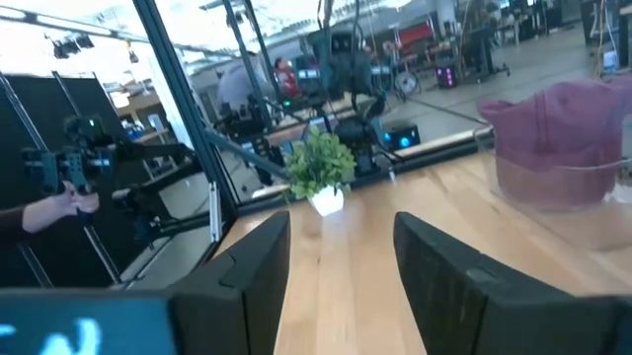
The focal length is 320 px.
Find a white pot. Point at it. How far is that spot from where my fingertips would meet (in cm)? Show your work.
Where the fingertips would meet: pixel (347, 231), depth: about 10.9 cm
White pot: pixel (328, 201), depth: about 63.0 cm
Forward = object depth - fingertip depth = 63.0 - 10.9 = 52.1 cm
Right of the fingertips: about 1.4 cm
Down from the fingertips: about 3.0 cm
Total distance = sqrt(forward^2 + right^2 + down^2) = sqrt(52.1^2 + 1.4^2 + 3.0^2) = 52.2 cm
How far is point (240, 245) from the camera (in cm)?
7.8
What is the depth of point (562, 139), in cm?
43.5
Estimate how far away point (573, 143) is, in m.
0.432
